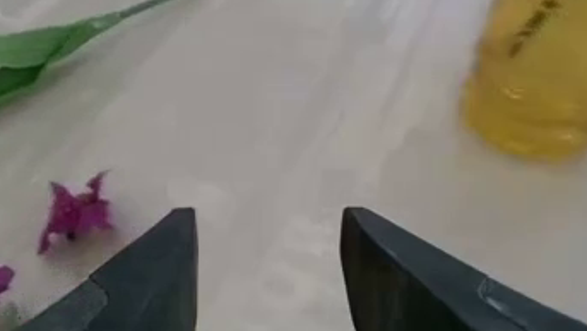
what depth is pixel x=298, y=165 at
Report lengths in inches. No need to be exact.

10 in.

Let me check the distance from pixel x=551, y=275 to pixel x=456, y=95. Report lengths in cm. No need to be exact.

10 cm.

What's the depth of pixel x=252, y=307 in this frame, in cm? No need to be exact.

21 cm.

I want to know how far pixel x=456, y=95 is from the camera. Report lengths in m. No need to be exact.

0.28 m.

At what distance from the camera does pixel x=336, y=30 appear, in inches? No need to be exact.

12 in.

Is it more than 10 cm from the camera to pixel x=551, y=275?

Yes.

